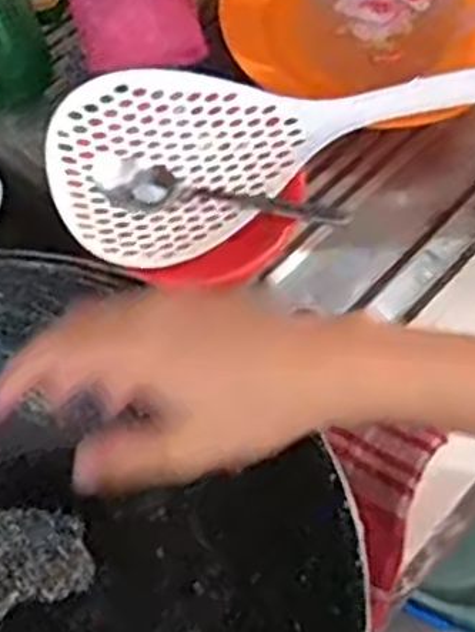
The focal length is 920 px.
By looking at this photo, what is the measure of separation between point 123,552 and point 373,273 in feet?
0.844

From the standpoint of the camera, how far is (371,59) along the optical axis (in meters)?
0.691

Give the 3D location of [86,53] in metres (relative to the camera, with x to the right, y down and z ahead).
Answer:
(-0.101, -0.175, 0.593)

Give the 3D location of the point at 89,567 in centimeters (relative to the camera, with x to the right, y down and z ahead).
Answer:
(-7.4, 12.4, 47.7)

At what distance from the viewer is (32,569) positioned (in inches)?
18.54

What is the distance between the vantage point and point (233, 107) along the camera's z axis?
0.584m

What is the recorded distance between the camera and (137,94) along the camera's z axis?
583mm

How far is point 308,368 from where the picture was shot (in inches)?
14.05

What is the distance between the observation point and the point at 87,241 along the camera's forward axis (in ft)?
1.804

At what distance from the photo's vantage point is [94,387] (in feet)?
1.212

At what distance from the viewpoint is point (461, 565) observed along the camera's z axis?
1265 millimetres

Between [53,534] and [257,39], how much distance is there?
376 millimetres

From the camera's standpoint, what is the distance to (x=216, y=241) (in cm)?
55.4

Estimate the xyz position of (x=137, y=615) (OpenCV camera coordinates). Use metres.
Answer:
(-0.051, 0.148, 0.485)

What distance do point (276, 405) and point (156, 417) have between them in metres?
0.046

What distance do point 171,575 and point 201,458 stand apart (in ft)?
0.519

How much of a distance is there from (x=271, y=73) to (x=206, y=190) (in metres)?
0.123
